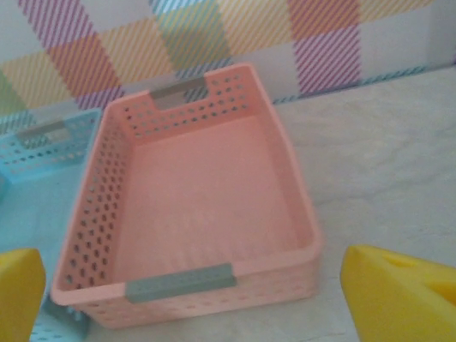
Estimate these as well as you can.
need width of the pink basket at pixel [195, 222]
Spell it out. eight inches
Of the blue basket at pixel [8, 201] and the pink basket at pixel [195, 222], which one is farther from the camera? the blue basket
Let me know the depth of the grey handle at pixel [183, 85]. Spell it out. eighteen inches
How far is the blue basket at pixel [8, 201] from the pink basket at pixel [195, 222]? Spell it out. twelve inches
